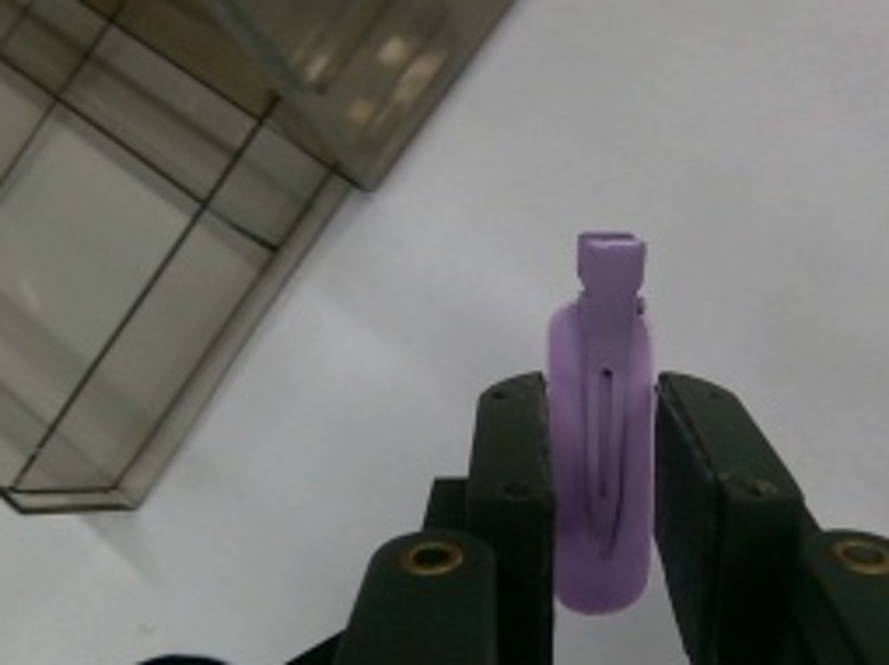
<question>gripper aperture needed for the purple clip at pixel (603,439)?</question>
<answer>about 0.012 m</answer>
<question>What's the depth of the purple clip at pixel (603,439) in this frame?</question>
<answer>about 0.088 m</answer>
<question>How long would the purple clip at pixel (603,439) be if I held it up to a ruler?</question>
<answer>about 0.044 m</answer>
